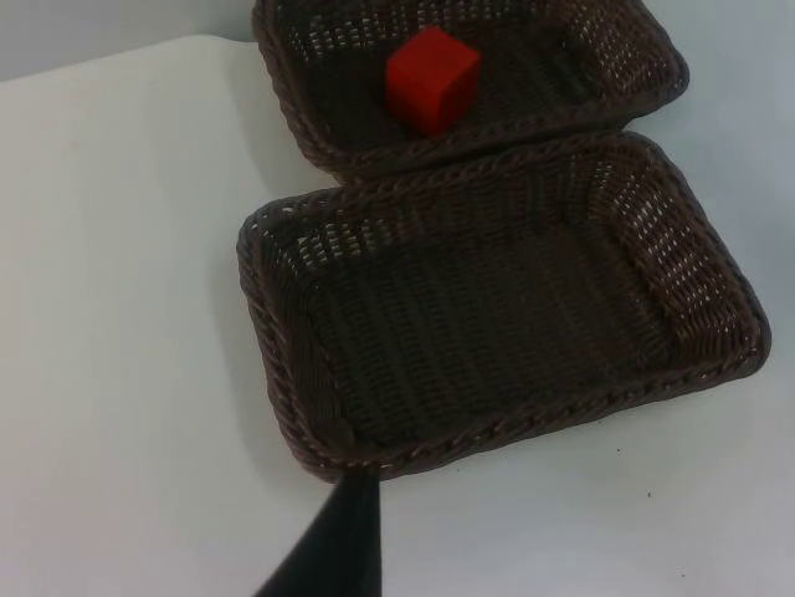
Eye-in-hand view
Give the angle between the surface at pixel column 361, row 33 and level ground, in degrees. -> around 73°
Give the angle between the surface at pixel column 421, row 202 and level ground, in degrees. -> around 72°
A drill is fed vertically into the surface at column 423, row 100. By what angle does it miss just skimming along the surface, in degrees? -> around 0°
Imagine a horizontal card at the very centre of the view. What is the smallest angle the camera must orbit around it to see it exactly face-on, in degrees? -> around 32°
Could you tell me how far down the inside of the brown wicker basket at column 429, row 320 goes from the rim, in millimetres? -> around 52 millimetres
